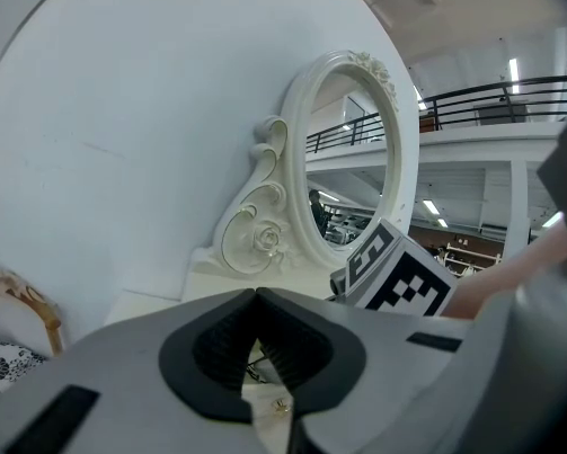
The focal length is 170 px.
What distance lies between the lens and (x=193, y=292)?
0.892ft

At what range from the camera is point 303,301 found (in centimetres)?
8.9

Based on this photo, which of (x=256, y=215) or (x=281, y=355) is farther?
(x=256, y=215)

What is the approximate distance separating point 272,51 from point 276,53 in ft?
0.04

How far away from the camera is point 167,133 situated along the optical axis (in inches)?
8.94

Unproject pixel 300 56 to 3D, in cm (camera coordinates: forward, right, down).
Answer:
(31.0, 6.2, -43.0)

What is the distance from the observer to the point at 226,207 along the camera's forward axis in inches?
12.46

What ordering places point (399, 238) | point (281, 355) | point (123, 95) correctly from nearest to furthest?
point (281, 355)
point (399, 238)
point (123, 95)

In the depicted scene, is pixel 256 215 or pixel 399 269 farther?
pixel 256 215

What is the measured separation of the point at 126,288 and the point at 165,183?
8.96 inches

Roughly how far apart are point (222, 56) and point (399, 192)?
2.255 ft

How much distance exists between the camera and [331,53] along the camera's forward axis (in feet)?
1.03

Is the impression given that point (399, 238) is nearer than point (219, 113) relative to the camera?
Yes

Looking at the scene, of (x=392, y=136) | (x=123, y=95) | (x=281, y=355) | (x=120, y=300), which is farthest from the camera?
(x=392, y=136)

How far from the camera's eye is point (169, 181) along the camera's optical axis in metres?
0.25

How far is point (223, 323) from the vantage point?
68 millimetres

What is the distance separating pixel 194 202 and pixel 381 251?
0.965ft

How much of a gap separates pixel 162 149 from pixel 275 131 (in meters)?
0.21

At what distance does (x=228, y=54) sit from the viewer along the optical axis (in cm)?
23.3

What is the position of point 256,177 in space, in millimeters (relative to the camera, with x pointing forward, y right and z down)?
(306, -50, -94)

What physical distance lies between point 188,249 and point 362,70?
0.70m

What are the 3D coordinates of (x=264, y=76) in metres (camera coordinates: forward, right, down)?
(0.285, -0.031, -0.331)

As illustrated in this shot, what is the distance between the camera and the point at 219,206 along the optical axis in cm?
30.9
